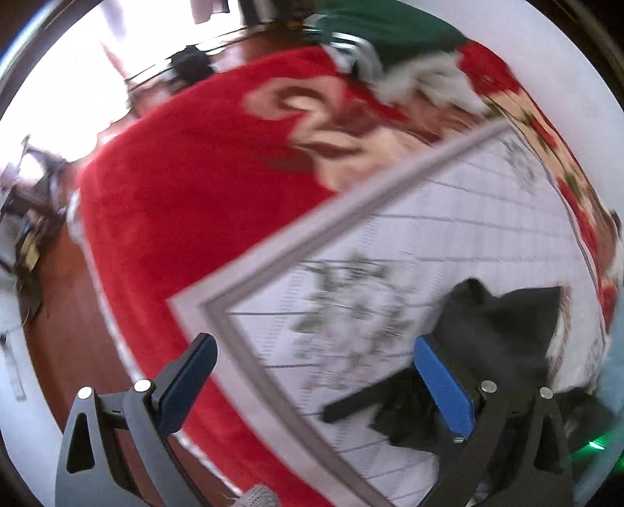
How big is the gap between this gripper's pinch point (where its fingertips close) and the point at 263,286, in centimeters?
15.0

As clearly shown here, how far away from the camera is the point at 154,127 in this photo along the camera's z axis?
0.949ft

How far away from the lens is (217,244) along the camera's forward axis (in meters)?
0.277

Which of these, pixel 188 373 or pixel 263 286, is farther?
pixel 263 286

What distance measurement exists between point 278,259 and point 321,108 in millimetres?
255

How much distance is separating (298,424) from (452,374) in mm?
233

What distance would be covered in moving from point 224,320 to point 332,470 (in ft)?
0.786

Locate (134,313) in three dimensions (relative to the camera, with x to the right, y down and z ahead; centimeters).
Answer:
(-22.9, 6.1, 24.9)

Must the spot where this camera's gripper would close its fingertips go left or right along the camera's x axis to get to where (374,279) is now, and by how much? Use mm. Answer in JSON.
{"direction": "right", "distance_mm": 81}

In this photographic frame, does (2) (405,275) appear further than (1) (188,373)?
Yes

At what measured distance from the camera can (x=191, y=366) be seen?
82mm

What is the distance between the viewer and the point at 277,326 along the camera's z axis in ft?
0.874

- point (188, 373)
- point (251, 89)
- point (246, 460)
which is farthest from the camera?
point (251, 89)

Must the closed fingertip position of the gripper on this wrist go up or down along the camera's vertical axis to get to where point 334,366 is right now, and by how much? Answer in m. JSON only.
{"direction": "down", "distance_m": 0.081}

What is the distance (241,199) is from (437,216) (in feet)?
0.913

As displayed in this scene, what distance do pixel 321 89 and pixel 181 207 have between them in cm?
29.8

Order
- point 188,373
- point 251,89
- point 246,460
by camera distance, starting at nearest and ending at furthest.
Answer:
point 188,373, point 246,460, point 251,89

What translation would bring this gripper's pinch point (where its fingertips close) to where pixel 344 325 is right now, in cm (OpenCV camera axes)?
(4.2, 3.4, 14.4)

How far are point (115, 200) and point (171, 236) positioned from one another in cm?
13.8

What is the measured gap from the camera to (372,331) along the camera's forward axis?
276 mm

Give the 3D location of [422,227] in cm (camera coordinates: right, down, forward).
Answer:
(15.9, -5.6, 30.8)

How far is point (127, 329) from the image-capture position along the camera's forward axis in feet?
0.800

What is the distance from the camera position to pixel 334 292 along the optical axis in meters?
0.280

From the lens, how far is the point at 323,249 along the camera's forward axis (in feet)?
0.933

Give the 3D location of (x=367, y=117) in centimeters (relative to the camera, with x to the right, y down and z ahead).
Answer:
(9.5, -24.4, 32.8)

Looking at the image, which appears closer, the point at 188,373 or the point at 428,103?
the point at 188,373

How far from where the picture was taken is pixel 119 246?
0.868ft
